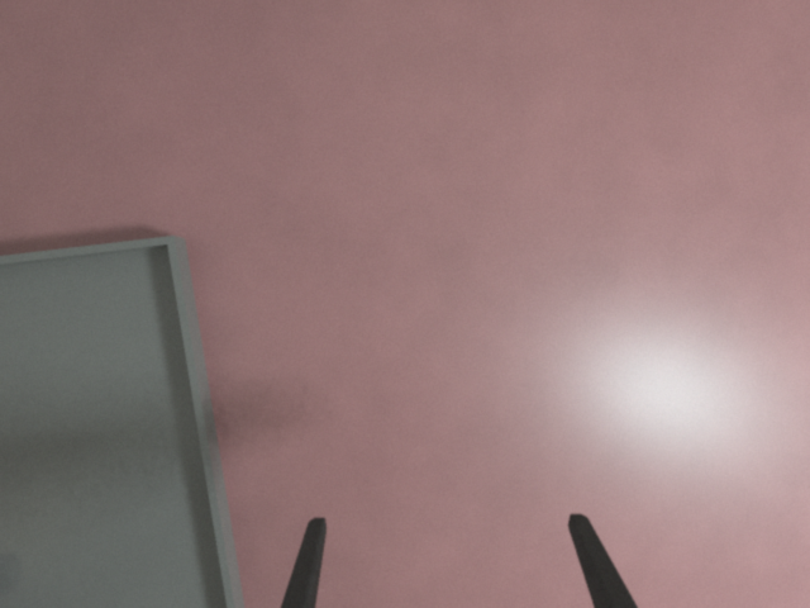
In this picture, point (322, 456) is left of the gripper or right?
left
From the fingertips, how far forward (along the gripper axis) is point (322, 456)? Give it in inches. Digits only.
2.0
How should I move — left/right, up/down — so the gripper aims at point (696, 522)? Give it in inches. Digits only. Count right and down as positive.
[+4.7, +2.7]
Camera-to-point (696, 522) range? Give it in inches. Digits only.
8.2
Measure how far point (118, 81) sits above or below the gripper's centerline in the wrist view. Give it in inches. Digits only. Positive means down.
-4.2
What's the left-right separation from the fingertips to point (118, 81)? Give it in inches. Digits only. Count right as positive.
-4.6
